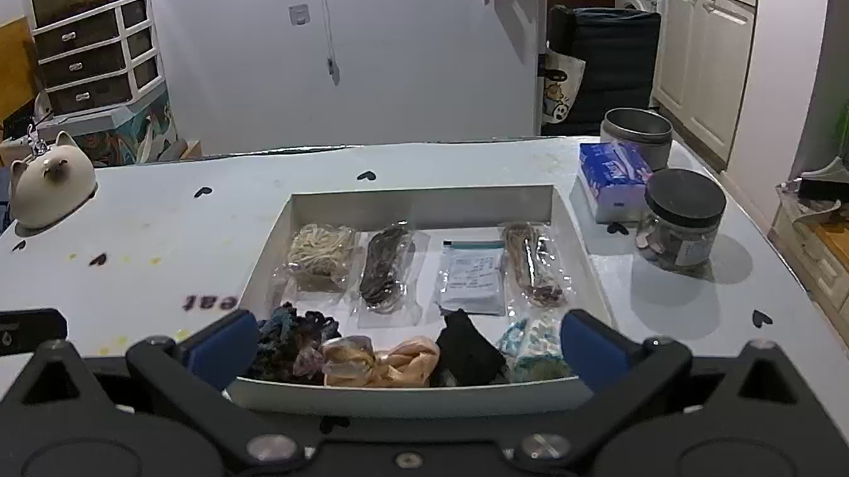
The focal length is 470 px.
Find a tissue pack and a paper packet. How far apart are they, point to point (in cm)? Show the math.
Tissue pack: at (613, 173), depth: about 53.9 cm
Paper packet: at (469, 274), depth: about 49.2 cm
Difference across the image: about 21.8 cm
Depth difference = 53.9 - 49.2 = 4.7 cm
Total distance = sqrt(difference across the image^2 + depth difference^2) = sqrt(21.8^2 + 4.7^2) = 22.3 cm
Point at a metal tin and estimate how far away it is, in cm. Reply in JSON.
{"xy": [635, 133], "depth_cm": 61.4}
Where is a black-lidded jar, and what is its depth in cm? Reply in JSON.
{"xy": [683, 219], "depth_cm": 43.1}
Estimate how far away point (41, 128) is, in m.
1.078
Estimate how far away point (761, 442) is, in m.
0.046
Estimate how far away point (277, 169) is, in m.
0.727
